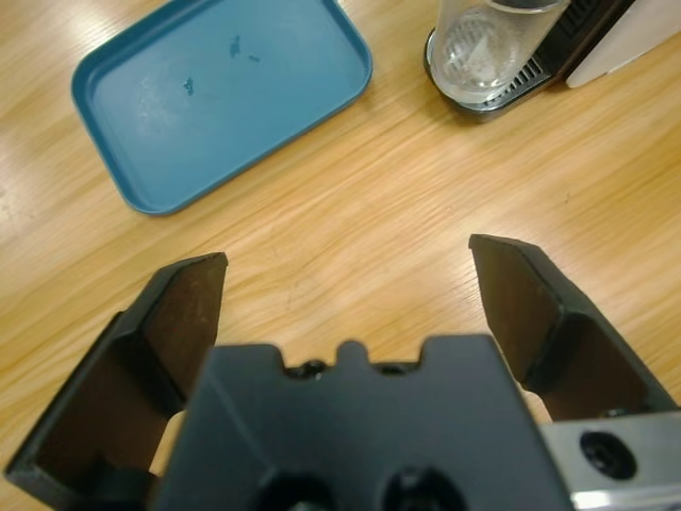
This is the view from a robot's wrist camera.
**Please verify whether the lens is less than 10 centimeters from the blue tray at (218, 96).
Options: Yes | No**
No

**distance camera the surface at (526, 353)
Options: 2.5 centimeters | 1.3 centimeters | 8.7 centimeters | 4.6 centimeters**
8.7 centimeters

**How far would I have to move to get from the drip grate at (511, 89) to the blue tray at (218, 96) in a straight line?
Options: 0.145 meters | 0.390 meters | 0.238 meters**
0.238 meters

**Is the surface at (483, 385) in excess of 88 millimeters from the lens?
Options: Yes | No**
No

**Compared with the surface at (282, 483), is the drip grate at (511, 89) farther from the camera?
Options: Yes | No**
Yes

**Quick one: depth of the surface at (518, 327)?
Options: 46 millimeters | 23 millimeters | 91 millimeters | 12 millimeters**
91 millimeters

